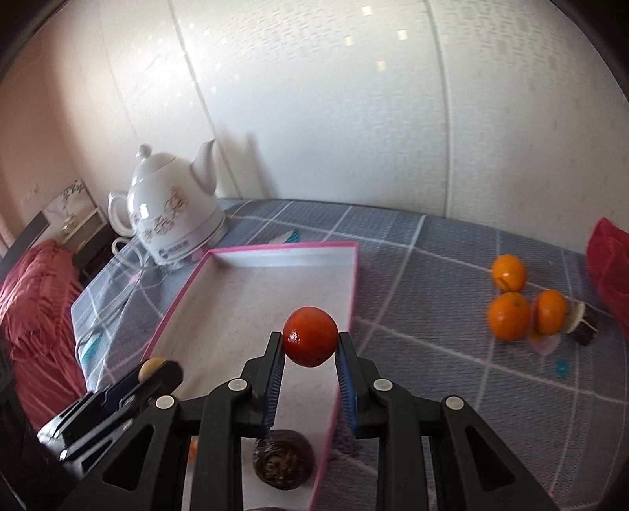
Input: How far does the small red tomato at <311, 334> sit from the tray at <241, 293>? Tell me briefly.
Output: Somewhere around 17.7 cm.
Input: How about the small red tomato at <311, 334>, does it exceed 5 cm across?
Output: No
